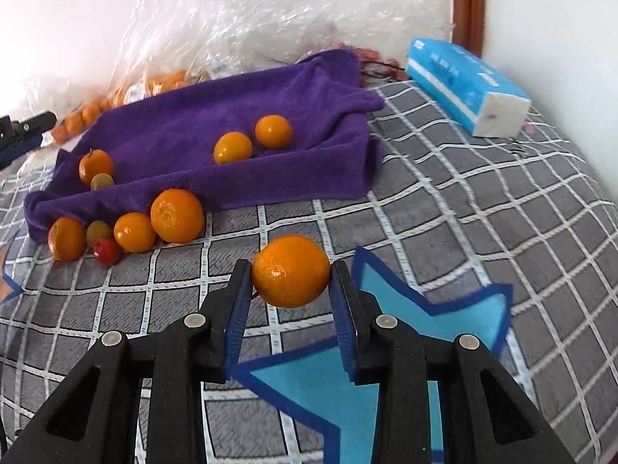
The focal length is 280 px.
In a frame centered on the smoother orange @ 291,272 with image x pointing right, is the x coordinate of the blue tissue pack positive or negative? Return JSON. -> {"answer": "positive"}
Which way should the blue tissue pack be pushed to move it toward the middle of the photo, left or right? Return JSON. -> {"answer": "left"}
If I poke the fuzzy purple towel @ 160,141 on its right side, will it slide toward the centre of the photo? Return JSON. -> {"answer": "no"}
In a smallest-to-largest lineup, would putting the smoother orange @ 291,272 before the blue tissue pack be a mistake? Return JSON. -> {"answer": "no"}
Is the sign of range_to(the blue tissue pack) minus range_to(the smoother orange @ 291,272) negative or positive? Return JSON. -> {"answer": "positive"}
If you pull the fuzzy purple towel @ 160,141 toward the centre of the photo, on which side of it are you, left or right? Return JSON. -> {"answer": "right"}
